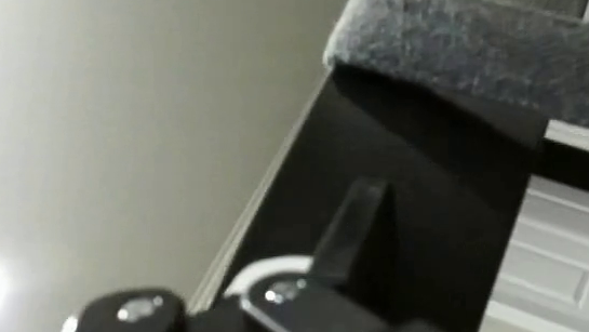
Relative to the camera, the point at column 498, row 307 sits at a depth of 10ft.
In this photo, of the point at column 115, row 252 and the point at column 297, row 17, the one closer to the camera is the point at column 115, row 252.
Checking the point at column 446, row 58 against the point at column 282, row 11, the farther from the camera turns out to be the point at column 282, row 11.
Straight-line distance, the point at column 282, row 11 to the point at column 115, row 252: 4ft.
